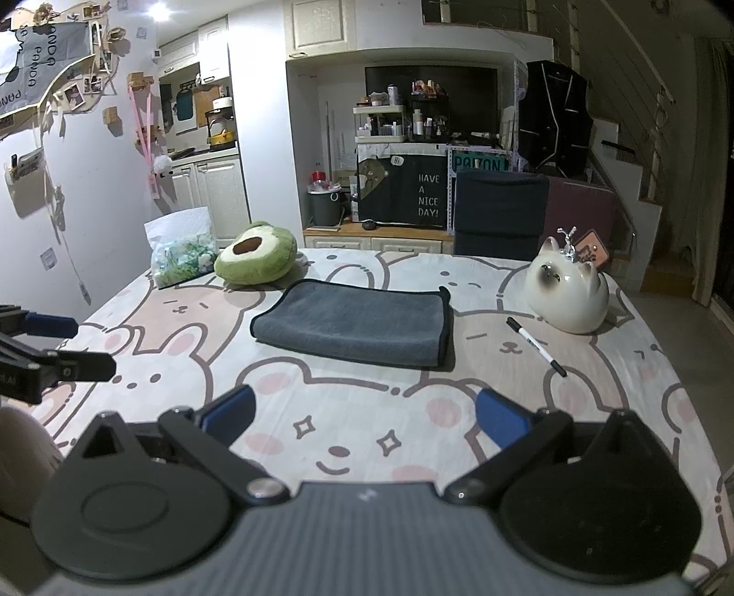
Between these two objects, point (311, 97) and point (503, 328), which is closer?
point (503, 328)

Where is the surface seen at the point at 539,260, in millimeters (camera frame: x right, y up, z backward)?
(306, 92, -546)

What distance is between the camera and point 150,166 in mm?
1027

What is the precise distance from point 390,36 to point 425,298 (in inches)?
73.06

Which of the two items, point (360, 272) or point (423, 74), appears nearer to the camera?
point (360, 272)

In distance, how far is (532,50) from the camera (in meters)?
1.359

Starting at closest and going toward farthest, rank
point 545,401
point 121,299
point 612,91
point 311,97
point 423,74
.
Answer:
point 545,401 < point 121,299 < point 612,91 < point 423,74 < point 311,97

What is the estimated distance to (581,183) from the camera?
1606 millimetres

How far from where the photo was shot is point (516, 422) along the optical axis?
0.322ft

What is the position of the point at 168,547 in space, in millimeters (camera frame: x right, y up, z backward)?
(-30, -36, -36)

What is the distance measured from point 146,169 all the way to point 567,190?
205.0 centimetres

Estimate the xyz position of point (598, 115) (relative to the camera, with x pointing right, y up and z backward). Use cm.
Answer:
(143.1, 121.5, -147.7)

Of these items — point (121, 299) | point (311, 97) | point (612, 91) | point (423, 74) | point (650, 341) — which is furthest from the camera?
point (311, 97)

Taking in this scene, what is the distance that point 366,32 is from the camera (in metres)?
1.531

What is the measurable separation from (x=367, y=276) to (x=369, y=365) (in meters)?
0.263

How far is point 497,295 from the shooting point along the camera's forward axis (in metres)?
0.609

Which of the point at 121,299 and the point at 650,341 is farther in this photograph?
the point at 121,299

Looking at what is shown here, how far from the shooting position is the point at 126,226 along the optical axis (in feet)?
3.253

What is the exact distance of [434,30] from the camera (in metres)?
1.449

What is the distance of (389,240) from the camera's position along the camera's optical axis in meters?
2.296

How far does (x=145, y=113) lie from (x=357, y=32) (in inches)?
53.75

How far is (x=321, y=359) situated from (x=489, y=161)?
190.8 cm

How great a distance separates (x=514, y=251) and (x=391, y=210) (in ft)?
3.810
